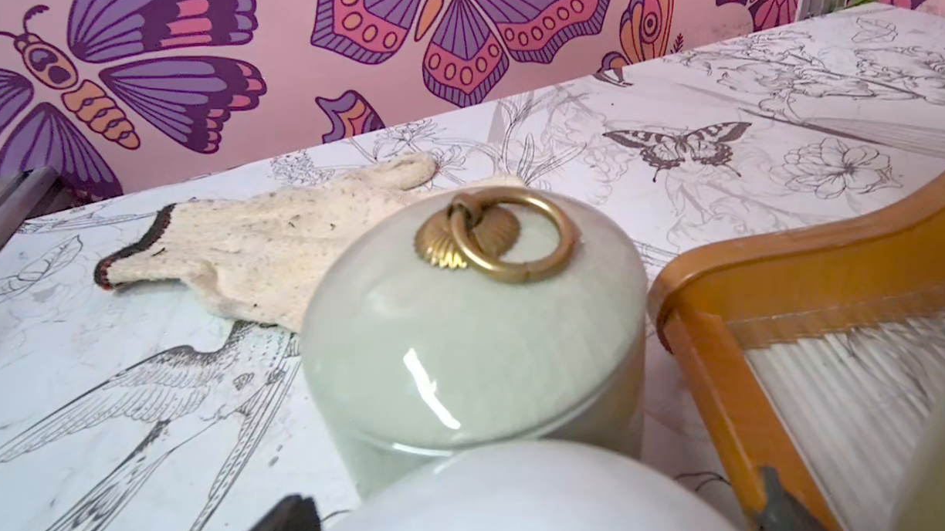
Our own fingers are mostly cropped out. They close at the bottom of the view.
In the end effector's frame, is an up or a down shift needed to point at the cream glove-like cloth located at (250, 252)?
Down.
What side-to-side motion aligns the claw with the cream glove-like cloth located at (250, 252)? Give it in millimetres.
140 mm to the left.
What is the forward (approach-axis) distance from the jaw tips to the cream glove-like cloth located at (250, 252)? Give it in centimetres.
15.9 cm.
